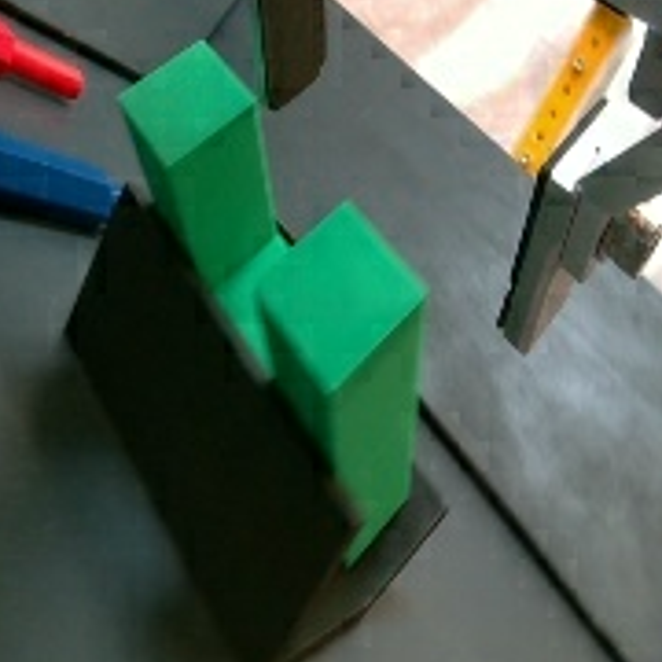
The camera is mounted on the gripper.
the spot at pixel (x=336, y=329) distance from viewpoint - 132 millimeters
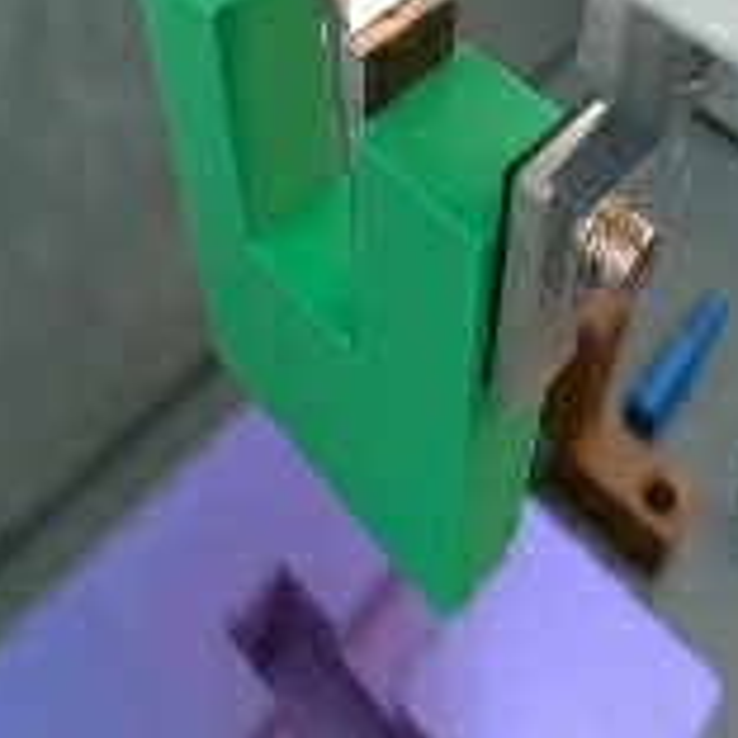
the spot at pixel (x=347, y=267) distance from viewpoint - 178 millimeters
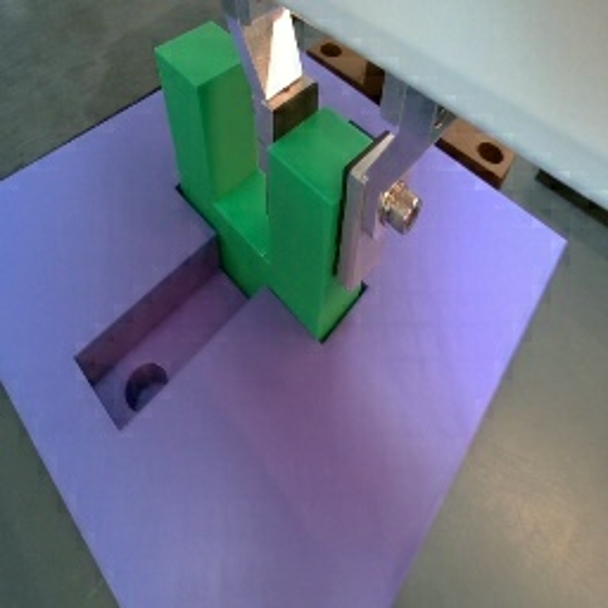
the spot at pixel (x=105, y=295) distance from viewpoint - 164 millimeters
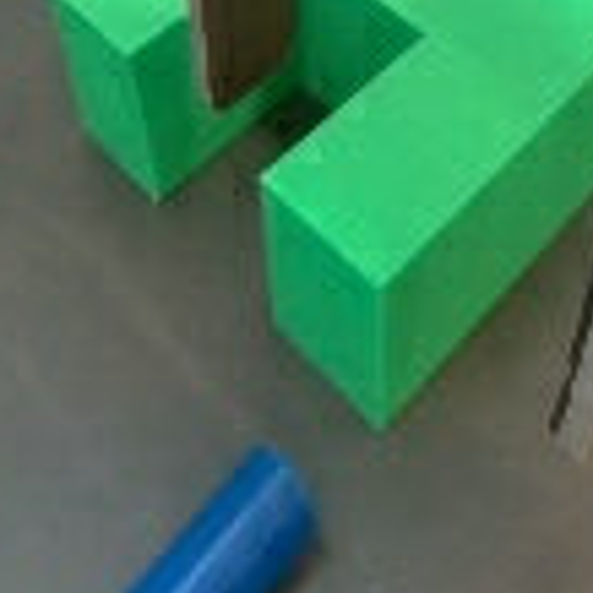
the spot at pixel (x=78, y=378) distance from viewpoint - 171 millimeters
